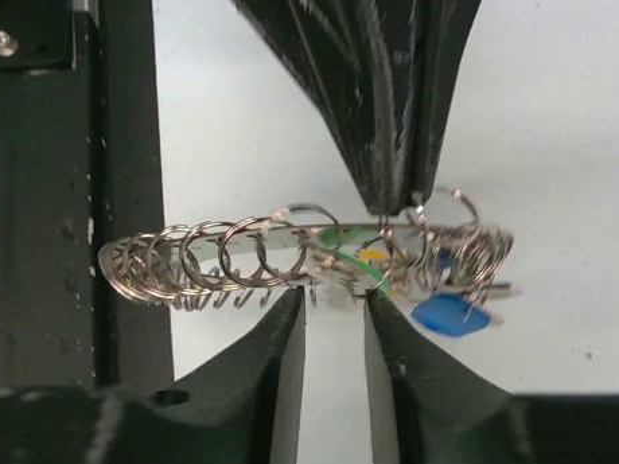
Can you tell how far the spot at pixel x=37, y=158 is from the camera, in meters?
0.330 m
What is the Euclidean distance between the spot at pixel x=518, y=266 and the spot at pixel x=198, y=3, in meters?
0.277 m
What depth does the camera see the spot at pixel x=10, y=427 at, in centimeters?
3.4 cm
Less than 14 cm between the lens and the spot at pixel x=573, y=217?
No
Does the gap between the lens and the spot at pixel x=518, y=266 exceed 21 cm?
Yes
